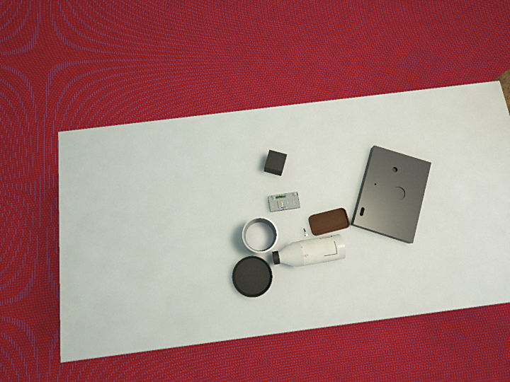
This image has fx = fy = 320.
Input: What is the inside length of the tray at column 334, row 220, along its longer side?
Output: 9 cm
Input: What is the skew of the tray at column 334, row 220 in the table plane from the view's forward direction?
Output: 76 degrees
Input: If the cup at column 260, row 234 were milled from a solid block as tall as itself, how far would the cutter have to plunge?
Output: 6 cm
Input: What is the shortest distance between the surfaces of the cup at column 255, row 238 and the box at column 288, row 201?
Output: 3 cm
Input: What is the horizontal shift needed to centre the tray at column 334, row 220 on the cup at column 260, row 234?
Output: 17 cm
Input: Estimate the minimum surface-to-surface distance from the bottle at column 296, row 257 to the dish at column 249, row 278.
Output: 1 cm
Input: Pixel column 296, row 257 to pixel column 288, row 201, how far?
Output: 14 cm
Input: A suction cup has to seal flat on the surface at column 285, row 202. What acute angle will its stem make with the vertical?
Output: 0 degrees
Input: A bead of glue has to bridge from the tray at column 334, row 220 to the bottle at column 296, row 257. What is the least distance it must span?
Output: 1 cm
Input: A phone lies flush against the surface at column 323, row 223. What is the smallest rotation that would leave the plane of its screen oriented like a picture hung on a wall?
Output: 90 degrees
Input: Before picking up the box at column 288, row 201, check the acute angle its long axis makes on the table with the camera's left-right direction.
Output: 8 degrees
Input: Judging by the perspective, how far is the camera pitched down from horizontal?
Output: 79 degrees
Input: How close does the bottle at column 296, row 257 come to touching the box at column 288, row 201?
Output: 8 cm
